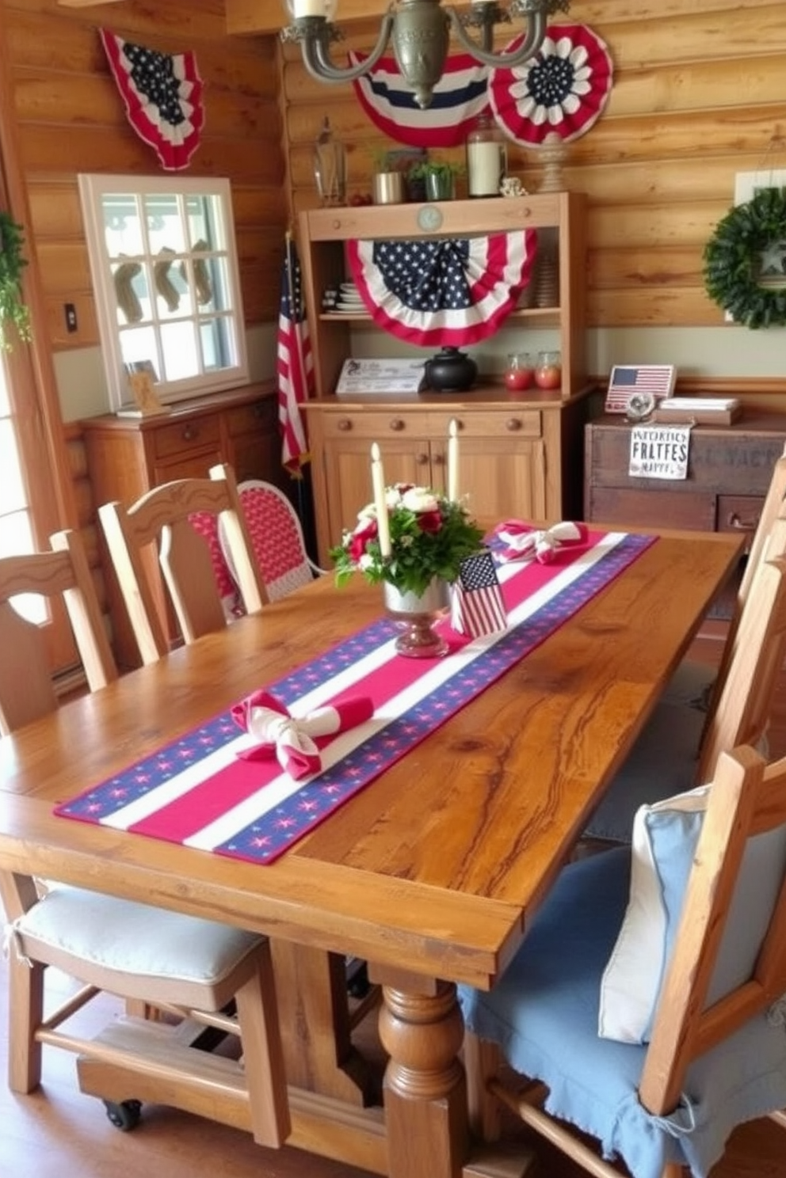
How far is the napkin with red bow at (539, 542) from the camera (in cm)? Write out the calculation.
Edge pixels: (492, 540), (584, 539)
True size ≈ 22.5 cm
Size in pixels = sqrt((584 - 492)^2 + (540 - 539)^2) = 92 px
Focal length ≈ 1140 px
Depth = focal length * true size / size in pixels = 1140 * 22.5 / 92 = 278.8 cm
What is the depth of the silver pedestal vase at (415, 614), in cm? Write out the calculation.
Edge pixels: (434, 579), (434, 658)
True size ≈ 15.0 cm
Size in pixels = 658 - 579 = 79 px
Depth = focal length * true size / size in pixels = 1140 * 15.0 / 79 = 216.5 cm
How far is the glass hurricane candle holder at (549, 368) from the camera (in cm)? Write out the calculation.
Edge pixels: (547, 352), (547, 390)
True size ≈ 15.3 cm
Size in pixels = 390 - 352 = 38 px
Depth = focal length * true size / size in pixels = 1140 * 15.3 / 38 = 459.0 cm
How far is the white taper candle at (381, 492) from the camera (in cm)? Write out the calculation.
Edge pixels: (374, 442), (385, 557)
True size ≈ 20.6 cm
Size in pixels = sqrt((385 - 374)^2 + (557 - 442)^2) = 116 px
Depth = focal length * true size / size in pixels = 1140 * 20.6 / 116 = 202.4 cm
